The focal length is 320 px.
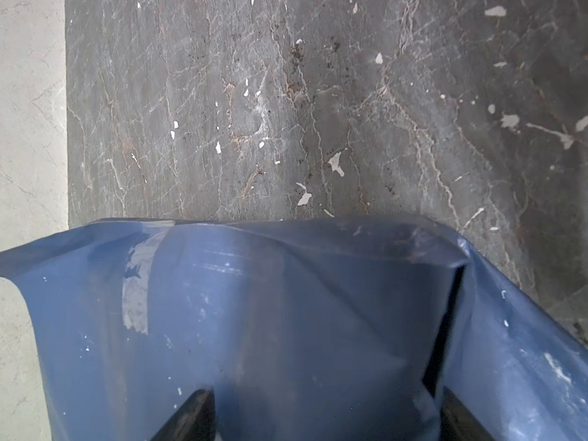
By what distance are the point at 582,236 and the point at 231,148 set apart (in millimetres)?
175

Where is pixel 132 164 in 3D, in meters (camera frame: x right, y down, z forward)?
(-0.133, -0.044, 0.286)

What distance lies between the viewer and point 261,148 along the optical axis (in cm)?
18.8

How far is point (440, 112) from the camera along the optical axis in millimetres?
124

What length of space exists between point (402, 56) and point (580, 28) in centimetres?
5.9

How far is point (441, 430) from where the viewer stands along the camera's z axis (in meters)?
0.080

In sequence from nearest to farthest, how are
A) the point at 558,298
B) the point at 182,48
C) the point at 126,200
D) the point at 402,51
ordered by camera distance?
the point at 558,298, the point at 402,51, the point at 182,48, the point at 126,200

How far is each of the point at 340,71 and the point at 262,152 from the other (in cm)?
6.0

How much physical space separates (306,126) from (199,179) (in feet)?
0.305

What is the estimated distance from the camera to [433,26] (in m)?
0.127

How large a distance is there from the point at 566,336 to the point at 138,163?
293 millimetres

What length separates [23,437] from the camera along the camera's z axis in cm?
39.8

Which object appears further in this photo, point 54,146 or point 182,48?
point 54,146

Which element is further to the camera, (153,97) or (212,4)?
(153,97)

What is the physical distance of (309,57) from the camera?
0.546ft

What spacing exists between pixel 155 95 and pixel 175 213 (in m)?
0.088

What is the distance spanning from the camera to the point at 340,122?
15.4 centimetres

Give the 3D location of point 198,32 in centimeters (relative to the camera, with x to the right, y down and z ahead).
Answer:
(-6.3, -11.7, 22.6)

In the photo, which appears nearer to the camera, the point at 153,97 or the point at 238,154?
the point at 238,154

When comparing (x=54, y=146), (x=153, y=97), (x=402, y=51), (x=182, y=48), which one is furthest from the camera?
(x=54, y=146)

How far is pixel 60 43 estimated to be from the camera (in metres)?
0.411

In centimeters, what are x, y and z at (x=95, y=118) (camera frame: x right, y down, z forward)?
(-18.9, -9.1, 33.3)

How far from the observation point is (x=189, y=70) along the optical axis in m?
0.233
